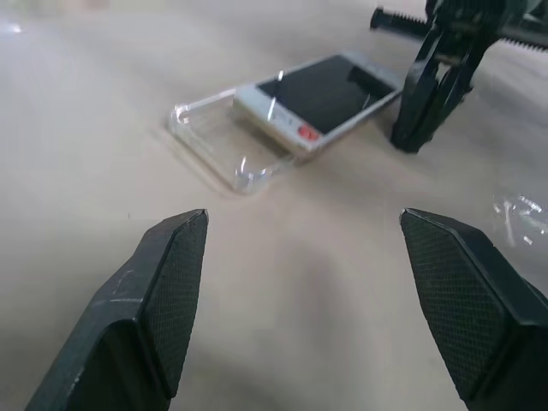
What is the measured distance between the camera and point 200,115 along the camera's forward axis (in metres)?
0.178

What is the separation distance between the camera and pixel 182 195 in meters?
0.143

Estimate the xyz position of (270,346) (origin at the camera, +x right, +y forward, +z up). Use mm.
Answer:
(-1, 105, -44)

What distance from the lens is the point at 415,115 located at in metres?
0.193

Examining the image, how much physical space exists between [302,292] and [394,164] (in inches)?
4.20

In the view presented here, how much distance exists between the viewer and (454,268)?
0.072 metres

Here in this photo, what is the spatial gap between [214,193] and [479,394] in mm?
114

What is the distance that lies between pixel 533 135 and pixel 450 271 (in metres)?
0.246

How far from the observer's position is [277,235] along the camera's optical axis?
5.47 inches

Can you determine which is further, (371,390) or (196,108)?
(196,108)

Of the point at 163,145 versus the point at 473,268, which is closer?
the point at 473,268

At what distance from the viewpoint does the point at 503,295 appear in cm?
6.0

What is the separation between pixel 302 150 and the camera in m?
0.168

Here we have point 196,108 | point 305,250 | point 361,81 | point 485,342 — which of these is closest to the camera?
point 485,342

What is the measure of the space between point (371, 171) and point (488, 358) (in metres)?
0.131

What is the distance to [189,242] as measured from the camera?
84mm

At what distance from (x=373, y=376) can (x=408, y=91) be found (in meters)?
0.158

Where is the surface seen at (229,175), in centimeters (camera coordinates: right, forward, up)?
(-2.1, 15.7, 1.4)

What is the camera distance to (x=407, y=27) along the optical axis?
0.731 feet

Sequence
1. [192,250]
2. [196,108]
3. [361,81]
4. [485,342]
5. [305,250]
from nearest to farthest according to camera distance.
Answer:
[485,342], [192,250], [305,250], [196,108], [361,81]

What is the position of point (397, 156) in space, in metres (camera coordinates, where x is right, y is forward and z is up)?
(0.073, 0.199, 0.029)

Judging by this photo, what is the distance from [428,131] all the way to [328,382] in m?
0.155

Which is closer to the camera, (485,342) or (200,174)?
(485,342)
